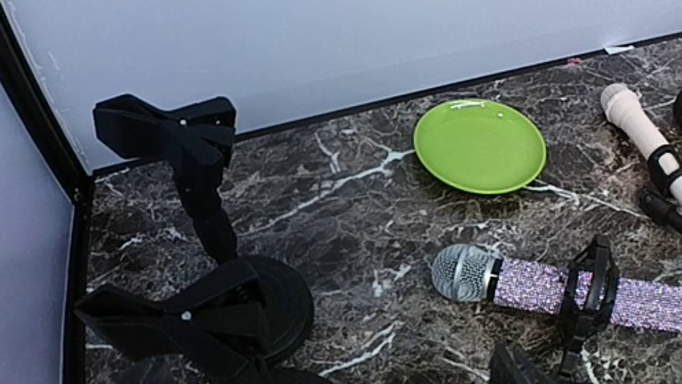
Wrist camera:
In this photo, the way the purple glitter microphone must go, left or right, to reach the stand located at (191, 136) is left.
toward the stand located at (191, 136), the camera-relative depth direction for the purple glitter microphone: closer
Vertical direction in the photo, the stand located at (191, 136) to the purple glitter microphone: down.
